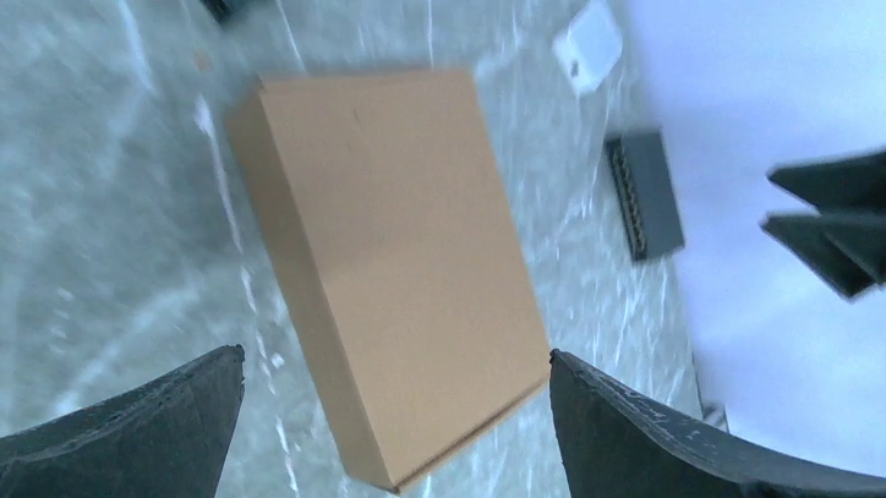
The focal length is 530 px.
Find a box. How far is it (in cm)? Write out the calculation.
Pixel: (361, 147)
Opposite edges: (340, 77), (465, 446)
Size in pixels = √((465 − 340)² + (446 − 77)²) = 390 px
Real size ≈ 26.0 cm
Distance = focal length × real size ÷ size in pixels = 530 × 26.0 ÷ 390 = 35.3 cm
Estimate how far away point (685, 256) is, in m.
0.759
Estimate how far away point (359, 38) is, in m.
0.424
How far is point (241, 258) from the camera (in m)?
0.348
